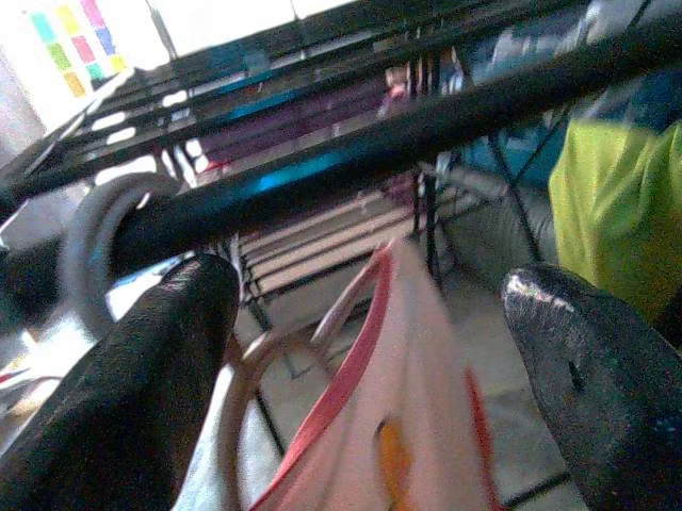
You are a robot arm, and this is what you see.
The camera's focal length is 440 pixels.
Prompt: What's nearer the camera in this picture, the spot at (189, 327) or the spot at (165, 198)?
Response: spot at (189, 327)

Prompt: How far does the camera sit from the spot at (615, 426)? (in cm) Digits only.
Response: 6.2

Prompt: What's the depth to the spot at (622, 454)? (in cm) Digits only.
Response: 6.1

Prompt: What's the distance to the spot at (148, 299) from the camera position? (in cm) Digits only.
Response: 7.3

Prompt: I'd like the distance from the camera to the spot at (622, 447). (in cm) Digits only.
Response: 6.0

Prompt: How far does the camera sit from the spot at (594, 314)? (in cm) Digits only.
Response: 7.0

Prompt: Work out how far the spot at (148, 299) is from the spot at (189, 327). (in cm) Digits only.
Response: 0.9

